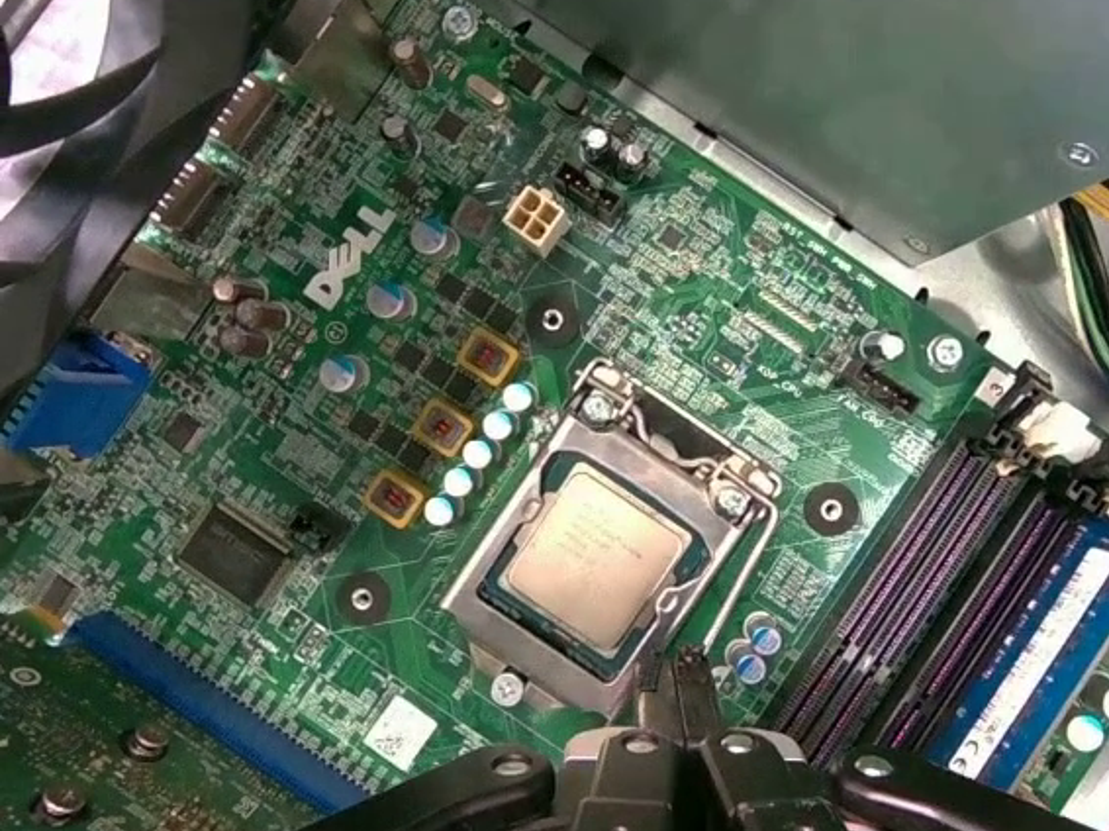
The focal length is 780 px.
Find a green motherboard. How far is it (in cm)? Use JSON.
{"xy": [298, 441], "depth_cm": 17.6}
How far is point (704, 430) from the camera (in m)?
0.174
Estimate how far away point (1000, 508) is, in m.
0.175
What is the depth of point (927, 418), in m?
0.177
